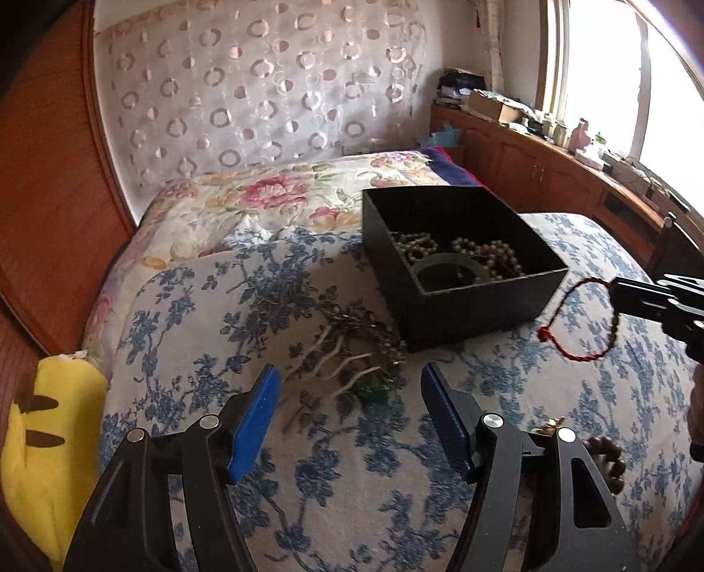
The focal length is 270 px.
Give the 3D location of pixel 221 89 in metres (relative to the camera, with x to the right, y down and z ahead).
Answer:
(-0.851, -1.375, 1.223)

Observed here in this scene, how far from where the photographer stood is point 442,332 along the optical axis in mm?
162

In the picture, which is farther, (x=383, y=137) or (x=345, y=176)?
(x=383, y=137)

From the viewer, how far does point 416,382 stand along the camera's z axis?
159 millimetres

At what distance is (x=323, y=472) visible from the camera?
0.123 metres

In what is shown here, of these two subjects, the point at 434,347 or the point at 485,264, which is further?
the point at 485,264

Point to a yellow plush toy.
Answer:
(49, 440)

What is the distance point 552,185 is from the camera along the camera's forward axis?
3.378 feet

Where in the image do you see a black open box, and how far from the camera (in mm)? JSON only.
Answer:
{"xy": [480, 304], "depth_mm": 149}

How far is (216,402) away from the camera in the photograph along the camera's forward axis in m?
0.148

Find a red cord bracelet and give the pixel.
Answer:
[581,326]

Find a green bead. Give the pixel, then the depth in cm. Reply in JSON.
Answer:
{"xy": [375, 389], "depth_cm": 15.6}

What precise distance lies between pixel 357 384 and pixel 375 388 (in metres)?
0.011

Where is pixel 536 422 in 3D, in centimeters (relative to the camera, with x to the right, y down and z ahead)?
(11.9, 7.9, 13.1)

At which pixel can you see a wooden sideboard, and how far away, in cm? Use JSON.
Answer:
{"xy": [550, 176], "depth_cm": 101.7}

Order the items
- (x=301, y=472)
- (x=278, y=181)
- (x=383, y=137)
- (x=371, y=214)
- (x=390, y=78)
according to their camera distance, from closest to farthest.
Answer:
(x=301, y=472) → (x=371, y=214) → (x=278, y=181) → (x=390, y=78) → (x=383, y=137)

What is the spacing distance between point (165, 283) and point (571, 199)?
1.540 m

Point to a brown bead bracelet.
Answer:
(610, 458)

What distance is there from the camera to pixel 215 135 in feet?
4.735

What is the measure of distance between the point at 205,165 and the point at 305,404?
79.59 inches

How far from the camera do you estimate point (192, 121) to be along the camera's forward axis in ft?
4.261

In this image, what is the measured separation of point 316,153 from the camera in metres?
1.796

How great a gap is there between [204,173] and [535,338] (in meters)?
2.101
